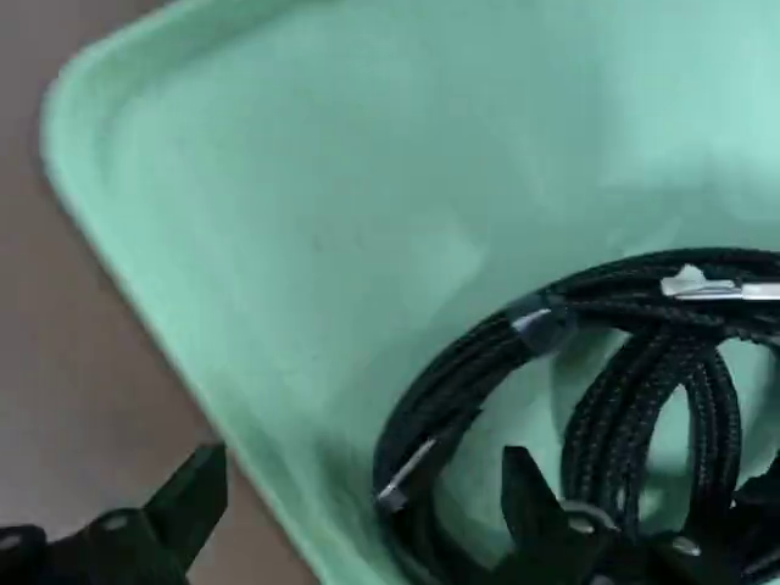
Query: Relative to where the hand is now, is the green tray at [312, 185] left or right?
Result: Left
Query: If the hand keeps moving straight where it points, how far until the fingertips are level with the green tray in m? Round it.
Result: 0.02 m
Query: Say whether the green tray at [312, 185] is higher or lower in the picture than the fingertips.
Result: Higher
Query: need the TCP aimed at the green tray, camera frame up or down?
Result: Up
